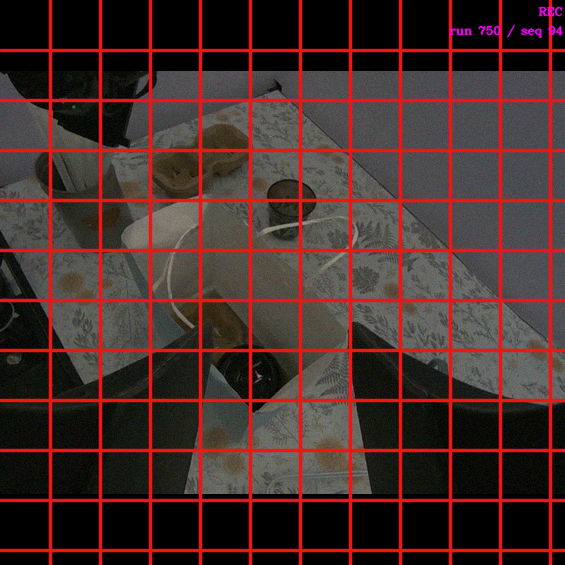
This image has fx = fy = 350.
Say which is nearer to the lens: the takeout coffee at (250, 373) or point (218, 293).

takeout coffee at (250, 373)

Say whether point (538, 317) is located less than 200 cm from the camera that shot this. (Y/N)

Y

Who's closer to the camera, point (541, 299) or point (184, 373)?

point (184, 373)

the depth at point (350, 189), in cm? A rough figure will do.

78

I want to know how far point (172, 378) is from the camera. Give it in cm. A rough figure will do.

10

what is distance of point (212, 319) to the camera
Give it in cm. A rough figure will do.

56

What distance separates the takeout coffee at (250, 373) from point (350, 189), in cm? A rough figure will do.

51

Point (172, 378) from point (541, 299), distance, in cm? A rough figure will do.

75

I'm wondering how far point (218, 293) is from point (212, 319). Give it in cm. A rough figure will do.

4

